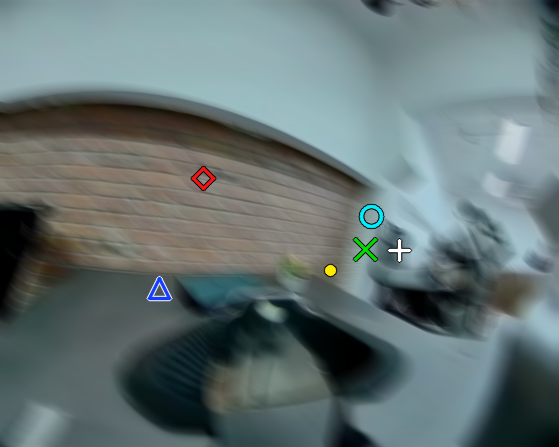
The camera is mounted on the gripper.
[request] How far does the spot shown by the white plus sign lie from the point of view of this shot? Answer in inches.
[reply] Looks like 44.4 inches.
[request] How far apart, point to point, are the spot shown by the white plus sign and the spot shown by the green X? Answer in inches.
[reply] Somewhere around 11.8 inches.
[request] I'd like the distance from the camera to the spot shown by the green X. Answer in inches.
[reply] Roughly 45.6 inches.
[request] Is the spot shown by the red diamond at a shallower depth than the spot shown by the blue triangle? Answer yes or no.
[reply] No
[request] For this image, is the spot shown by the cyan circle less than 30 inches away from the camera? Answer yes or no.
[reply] No
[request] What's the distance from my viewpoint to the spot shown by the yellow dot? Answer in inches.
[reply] Roughly 43.6 inches.
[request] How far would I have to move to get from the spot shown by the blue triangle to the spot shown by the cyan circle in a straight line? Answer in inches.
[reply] ~52.3 inches
